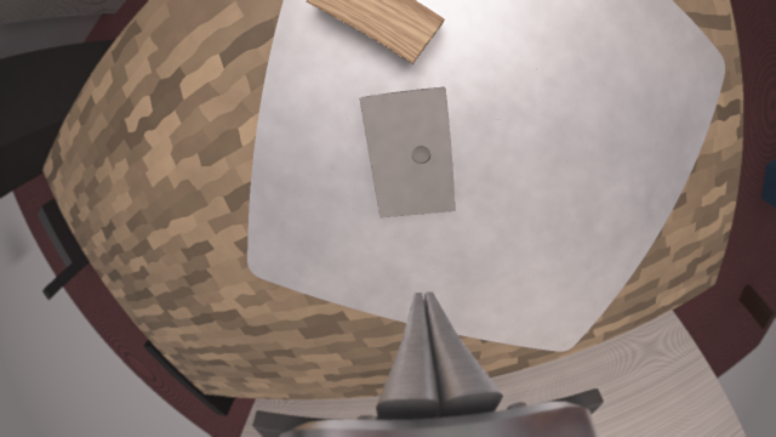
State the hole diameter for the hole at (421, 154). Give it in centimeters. 1.5 centimetres.
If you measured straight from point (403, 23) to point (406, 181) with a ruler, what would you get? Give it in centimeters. 12.2 centimetres.
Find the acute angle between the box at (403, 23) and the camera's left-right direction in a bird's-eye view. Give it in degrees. 34°.
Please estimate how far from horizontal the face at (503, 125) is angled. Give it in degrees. 0°.
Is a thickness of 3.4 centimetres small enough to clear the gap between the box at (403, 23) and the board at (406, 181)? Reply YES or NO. NO.
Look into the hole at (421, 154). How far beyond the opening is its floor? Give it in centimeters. 0.5 centimetres.
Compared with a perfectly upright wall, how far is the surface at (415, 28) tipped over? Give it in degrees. 90°.
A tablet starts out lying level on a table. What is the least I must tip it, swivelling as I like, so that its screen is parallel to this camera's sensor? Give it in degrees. 28°.
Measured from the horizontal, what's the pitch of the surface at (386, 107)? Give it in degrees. 0°.
